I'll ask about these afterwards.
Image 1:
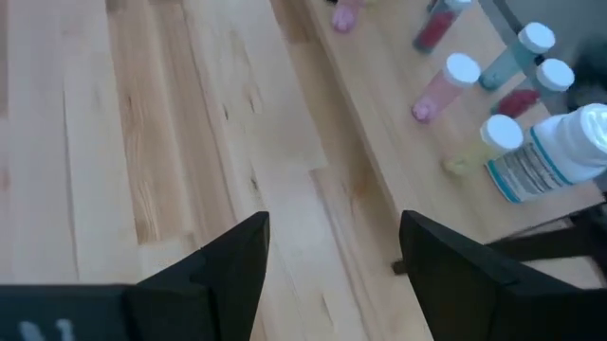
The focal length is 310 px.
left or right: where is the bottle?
right
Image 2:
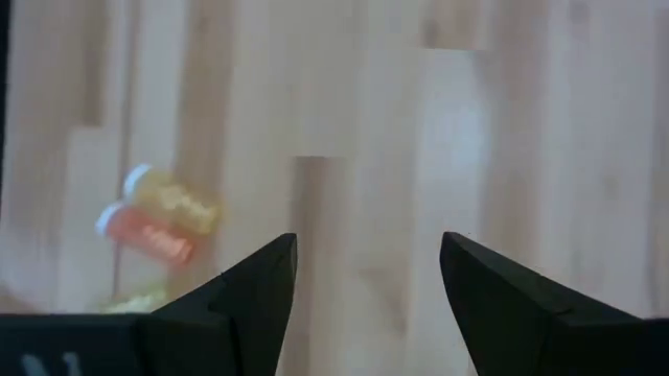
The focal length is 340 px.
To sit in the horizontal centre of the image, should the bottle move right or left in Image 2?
right
